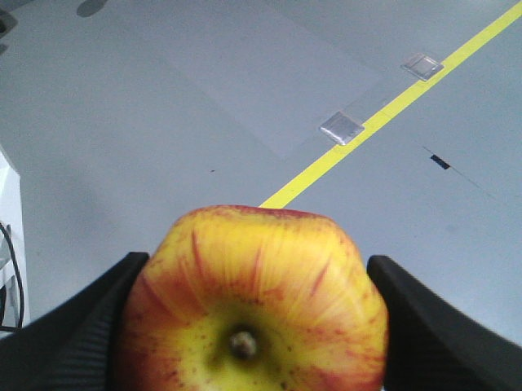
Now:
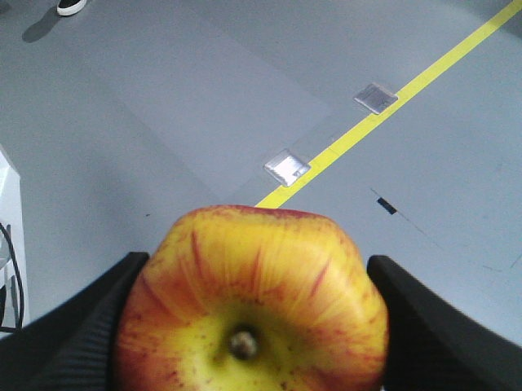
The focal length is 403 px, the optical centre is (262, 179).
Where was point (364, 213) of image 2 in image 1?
[419, 168]
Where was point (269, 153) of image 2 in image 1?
[323, 116]
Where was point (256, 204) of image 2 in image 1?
[315, 161]
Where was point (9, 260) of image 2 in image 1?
moved
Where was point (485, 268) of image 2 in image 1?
out of view
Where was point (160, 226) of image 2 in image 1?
[225, 180]
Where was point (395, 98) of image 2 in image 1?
[442, 67]
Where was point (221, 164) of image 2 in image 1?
[278, 126]
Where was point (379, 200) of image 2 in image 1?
[432, 157]
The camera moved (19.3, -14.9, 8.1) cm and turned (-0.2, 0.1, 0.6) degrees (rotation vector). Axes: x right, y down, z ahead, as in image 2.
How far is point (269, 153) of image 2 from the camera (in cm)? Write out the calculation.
Match in image 1: (323, 116)
Lens distortion: small
Corrected for the turn = (323, 116) rotated by (0.2, -0.1, -0.6) degrees = (322, 114)
Parallax in x = 322 − 269 = 53 px
Pixels from centre = 322 − 262 = 60 px
Depth = (focal length × move right − pixels from centre × move ahead) / parallax = (403 × 19.3 − 60 × 8.1) / 53 = (7777.9 − 486) / 53 = 7291.9 / 53 = 137.6 cm
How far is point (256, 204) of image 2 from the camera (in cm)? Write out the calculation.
Match in image 1: (315, 161)
Lens distortion: small
Corrected for the turn = (315, 161) rotated by (0.2, -0.1, -0.6) degrees = (314, 159)
Parallax in x = 314 − 256 = 58 px
Pixels from centre = 314 − 262 = 52 px
Depth = (focal length × move right − pixels from centre × move ahead) / parallax = (403 × 19.3 − 52 × 8.1) / 58 = (7777.9 − 421.2) / 58 = 7356.7 / 58 = 126.8 cm
